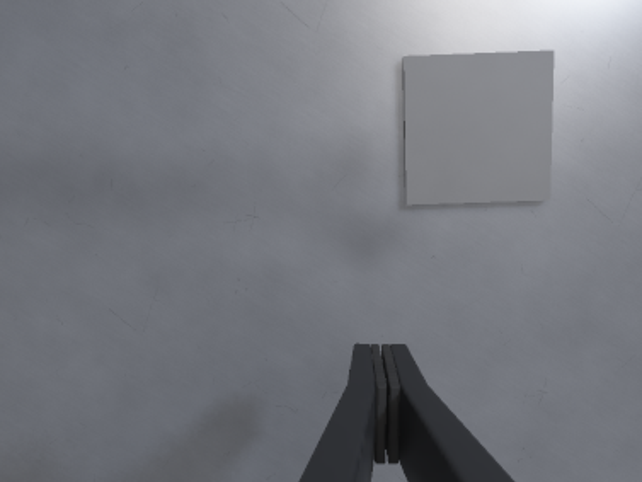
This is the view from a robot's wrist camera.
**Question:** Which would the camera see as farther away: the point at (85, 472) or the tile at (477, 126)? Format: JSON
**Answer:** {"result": "point at (85, 472)"}

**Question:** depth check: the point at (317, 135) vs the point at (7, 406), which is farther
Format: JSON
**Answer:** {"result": "point at (7, 406)"}

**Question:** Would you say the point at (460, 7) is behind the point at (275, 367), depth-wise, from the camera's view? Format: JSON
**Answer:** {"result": false}

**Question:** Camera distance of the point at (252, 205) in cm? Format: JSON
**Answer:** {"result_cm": 22.2}

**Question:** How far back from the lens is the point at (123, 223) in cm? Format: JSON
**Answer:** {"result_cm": 22.9}

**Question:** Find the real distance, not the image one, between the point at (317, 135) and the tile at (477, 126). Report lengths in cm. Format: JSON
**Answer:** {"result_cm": 7.4}

